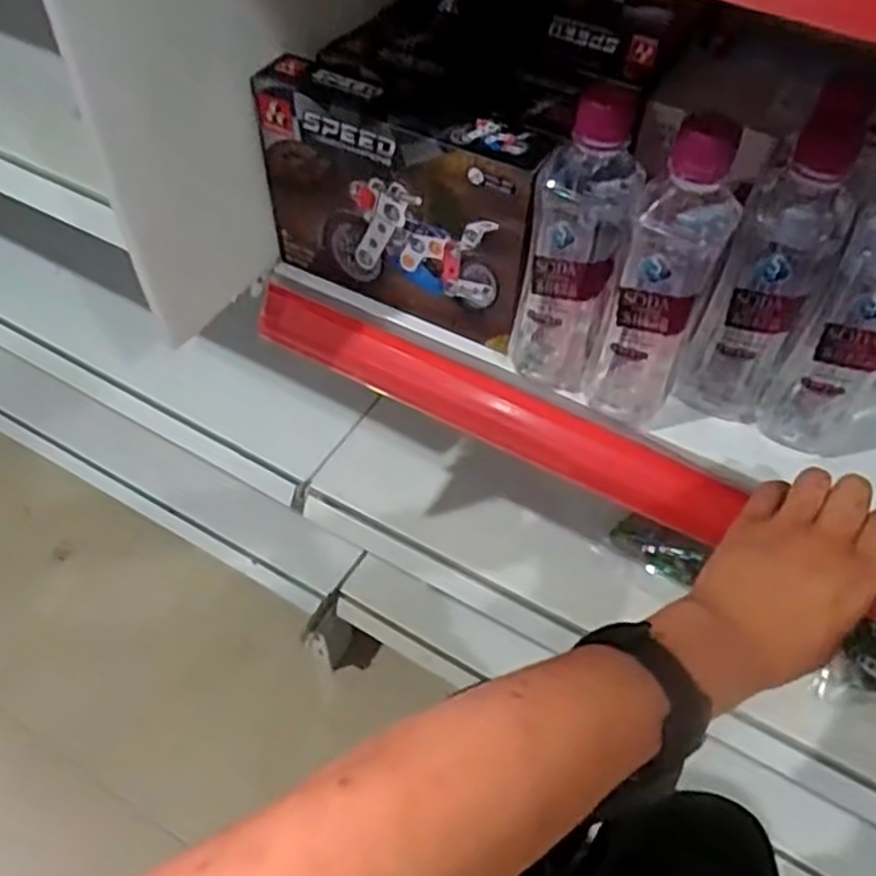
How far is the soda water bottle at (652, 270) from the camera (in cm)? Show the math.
Edge pixels: (726, 116), (604, 414)
Actual size ≈ 19.4 cm
Size in pixels = √((726 − 604)² + (414 − 116)²) = 322 px
Focal length ≈ 770 px
Distance from the camera = focal length × actual size / size in pixels = 770 × 19.4 / 322 = 46.4 cm
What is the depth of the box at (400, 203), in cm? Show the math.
Edge pixels: (262, 156), (527, 241)
Actual size ≈ 18.8 cm
Size in pixels = √((527 − 262)² + (241 − 156)²) = 278 px
Distance from the camera = focal length × actual size / size in pixels = 770 × 18.8 / 278 = 52.1 cm
